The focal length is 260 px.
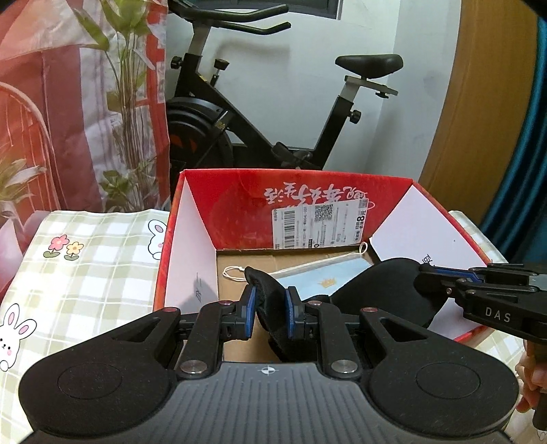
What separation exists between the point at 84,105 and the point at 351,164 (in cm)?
121.5

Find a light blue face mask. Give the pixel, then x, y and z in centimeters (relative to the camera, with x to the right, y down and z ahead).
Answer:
(325,276), at (7.2, 5.9, 31.9)

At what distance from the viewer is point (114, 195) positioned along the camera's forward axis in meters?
0.609

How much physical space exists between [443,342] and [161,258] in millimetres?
165

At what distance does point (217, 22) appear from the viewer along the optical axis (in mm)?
691

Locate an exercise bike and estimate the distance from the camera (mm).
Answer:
[244, 126], 925 mm

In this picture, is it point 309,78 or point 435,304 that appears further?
point 309,78

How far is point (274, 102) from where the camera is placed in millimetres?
1105

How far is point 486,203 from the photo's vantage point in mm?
637

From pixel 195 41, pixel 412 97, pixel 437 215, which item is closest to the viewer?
pixel 437 215

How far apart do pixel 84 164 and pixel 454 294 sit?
681mm

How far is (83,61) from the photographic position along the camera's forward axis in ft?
1.127

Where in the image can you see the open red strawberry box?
[239, 197]

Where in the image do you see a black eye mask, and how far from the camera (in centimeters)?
(383, 289), 20.9 centimeters

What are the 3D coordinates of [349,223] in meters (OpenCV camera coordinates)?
(0.111, -0.010, 0.340)

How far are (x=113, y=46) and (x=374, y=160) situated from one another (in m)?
1.184

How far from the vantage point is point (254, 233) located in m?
0.323

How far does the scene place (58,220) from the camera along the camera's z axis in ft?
1.170

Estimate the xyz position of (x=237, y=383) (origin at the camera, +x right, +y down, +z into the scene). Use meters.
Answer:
(-0.008, 0.037, 0.054)

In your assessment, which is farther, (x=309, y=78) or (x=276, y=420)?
(x=309, y=78)

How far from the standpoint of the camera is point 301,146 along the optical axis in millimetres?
1224
